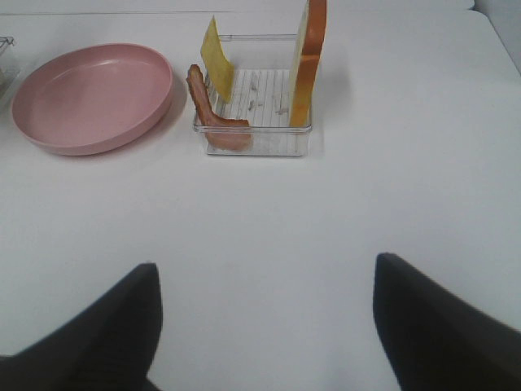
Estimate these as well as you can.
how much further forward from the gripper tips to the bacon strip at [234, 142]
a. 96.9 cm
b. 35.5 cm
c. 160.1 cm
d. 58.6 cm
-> b.
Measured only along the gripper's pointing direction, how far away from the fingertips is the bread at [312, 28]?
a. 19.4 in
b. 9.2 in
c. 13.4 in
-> c.
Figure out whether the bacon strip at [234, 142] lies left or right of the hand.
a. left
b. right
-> a.
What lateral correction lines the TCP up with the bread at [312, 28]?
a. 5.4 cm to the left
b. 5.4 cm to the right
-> b.
